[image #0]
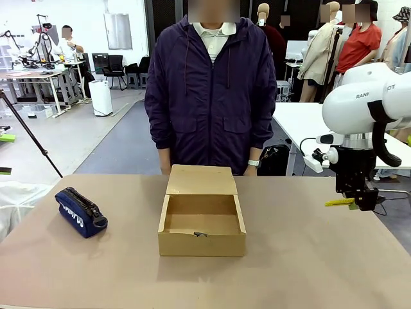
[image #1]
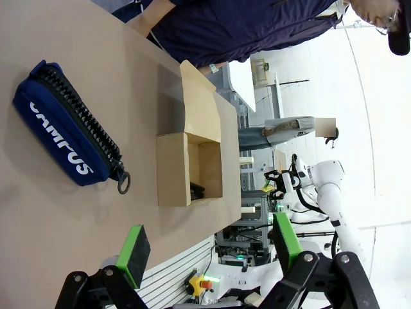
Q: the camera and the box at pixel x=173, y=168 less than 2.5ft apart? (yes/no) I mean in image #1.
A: yes
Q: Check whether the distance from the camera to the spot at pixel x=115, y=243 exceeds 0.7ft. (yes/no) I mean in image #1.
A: yes
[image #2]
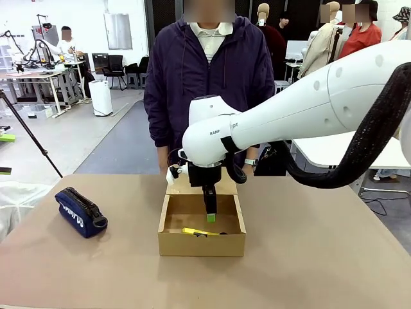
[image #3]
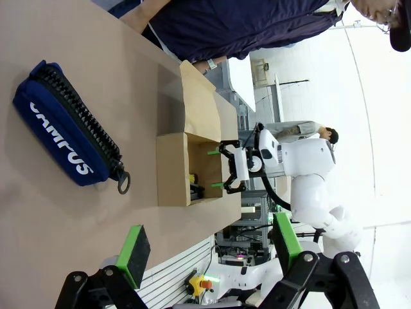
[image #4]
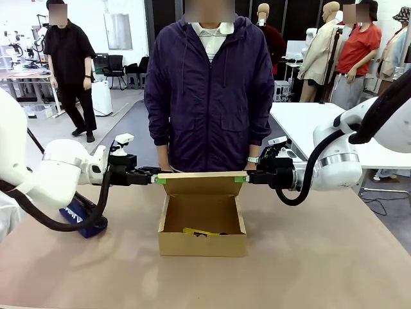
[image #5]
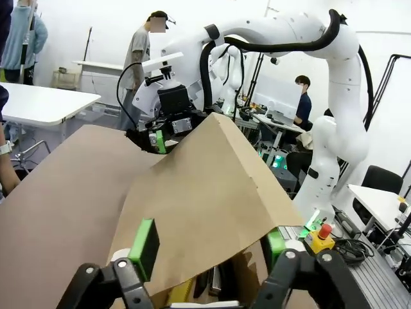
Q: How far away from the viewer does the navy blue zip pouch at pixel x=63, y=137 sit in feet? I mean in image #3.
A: 1.0ft
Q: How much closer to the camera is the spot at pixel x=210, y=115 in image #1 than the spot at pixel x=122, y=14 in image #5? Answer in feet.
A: 7.8ft
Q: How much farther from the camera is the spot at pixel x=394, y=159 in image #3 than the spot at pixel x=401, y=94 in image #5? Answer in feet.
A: 4.0ft
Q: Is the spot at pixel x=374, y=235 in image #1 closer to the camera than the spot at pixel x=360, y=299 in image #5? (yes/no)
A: no
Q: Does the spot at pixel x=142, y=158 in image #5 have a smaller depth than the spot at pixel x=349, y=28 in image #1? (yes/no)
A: yes
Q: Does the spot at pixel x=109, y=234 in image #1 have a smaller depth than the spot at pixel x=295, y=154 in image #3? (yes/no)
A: yes
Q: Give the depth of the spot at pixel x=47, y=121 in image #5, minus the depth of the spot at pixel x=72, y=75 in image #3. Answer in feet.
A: 1.2ft
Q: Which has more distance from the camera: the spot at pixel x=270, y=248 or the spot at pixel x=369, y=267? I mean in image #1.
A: the spot at pixel x=369, y=267
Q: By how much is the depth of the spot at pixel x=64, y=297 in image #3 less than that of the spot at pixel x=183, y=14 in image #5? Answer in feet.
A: 10.4ft
